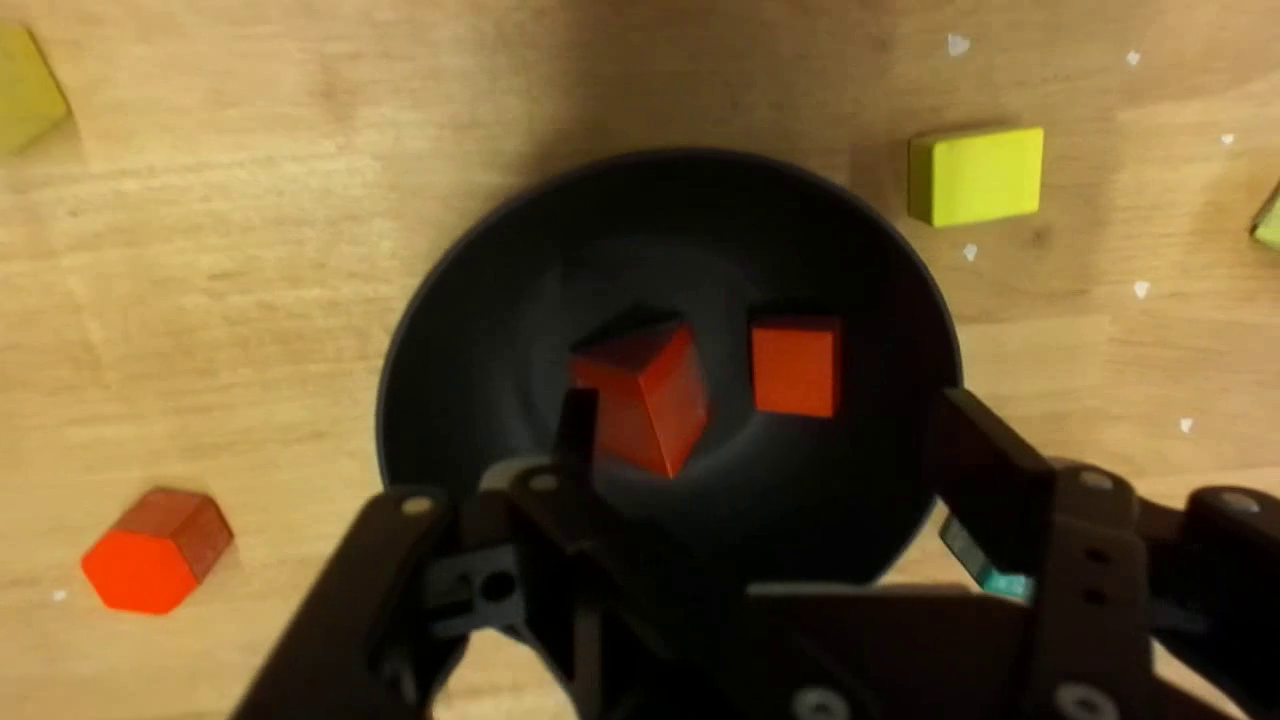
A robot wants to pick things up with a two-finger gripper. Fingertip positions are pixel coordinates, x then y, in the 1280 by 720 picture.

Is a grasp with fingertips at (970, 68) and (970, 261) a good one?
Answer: Yes

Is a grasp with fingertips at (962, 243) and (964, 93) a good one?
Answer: Yes

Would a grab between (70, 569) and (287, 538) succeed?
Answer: Yes

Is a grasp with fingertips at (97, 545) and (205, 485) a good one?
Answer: Yes

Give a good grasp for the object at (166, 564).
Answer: [[100, 493], [240, 576]]

